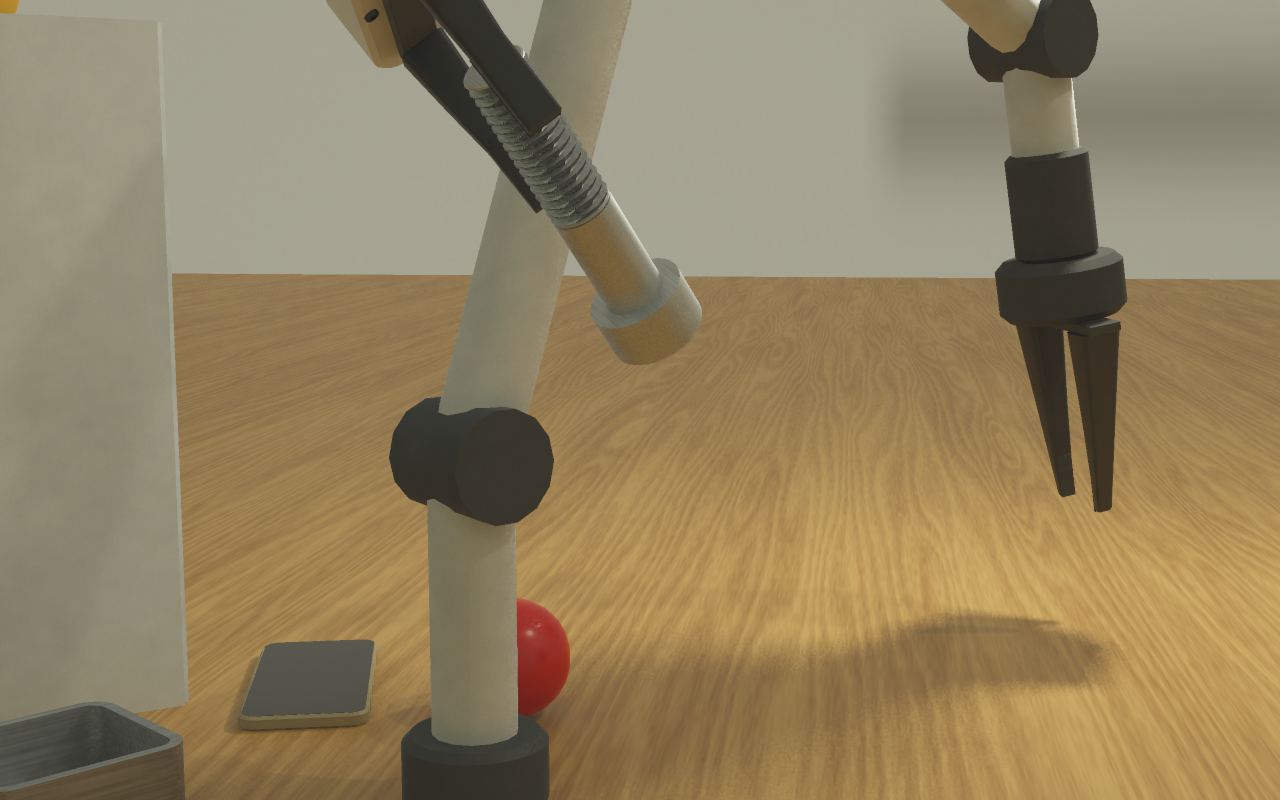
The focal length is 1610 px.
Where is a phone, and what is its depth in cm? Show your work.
Position in the image: (310, 686)
Edges: (248, 687), (373, 682)
Size in the image = √((373 − 248)² + (687 − 682)²) = 125 px
Real size ≈ 6.9 cm
Distance = focal length × real size ÷ size in the image = 1610 × 6.9 ÷ 125 = 88.9 cm
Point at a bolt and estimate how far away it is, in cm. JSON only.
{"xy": [597, 236], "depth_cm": 47.3}
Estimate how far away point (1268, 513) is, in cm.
141.6
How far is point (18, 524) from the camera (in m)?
0.844
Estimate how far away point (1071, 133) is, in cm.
97.1
